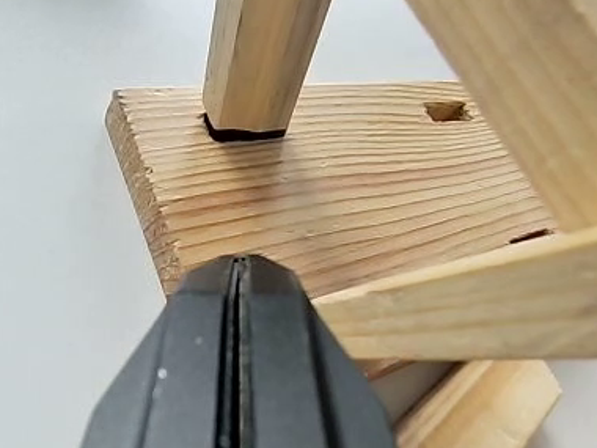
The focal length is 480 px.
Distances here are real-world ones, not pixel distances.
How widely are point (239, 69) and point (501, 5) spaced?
0.09m

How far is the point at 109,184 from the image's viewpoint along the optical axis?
0.18 m

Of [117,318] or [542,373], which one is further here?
[542,373]

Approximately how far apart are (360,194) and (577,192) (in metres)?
0.12

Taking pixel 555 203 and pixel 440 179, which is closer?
pixel 555 203

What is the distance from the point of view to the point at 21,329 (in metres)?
0.14

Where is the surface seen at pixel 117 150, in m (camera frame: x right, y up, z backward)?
(-0.071, 0.029, -0.182)

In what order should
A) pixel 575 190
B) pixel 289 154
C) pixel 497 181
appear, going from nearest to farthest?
pixel 575 190, pixel 289 154, pixel 497 181

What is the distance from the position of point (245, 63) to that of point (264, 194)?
0.150ft

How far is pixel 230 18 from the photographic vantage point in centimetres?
15.5

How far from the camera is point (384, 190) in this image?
0.21 m

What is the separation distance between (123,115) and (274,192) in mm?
61

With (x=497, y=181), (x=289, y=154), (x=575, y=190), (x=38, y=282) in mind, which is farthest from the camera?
(x=497, y=181)

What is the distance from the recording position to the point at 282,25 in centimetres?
15.6

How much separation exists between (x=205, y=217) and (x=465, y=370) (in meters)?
0.11

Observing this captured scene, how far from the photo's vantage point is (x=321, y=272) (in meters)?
0.17

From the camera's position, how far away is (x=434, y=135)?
0.800 ft

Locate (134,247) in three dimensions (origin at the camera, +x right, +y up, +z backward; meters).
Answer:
(-0.059, -0.009, -0.168)

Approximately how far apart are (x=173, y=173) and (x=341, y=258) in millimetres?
69

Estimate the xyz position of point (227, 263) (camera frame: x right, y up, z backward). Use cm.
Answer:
(-1.4, -0.8, -9.3)

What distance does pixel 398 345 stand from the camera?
0.362 ft

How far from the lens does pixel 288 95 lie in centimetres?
17.9

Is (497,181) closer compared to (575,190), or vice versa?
(575,190)
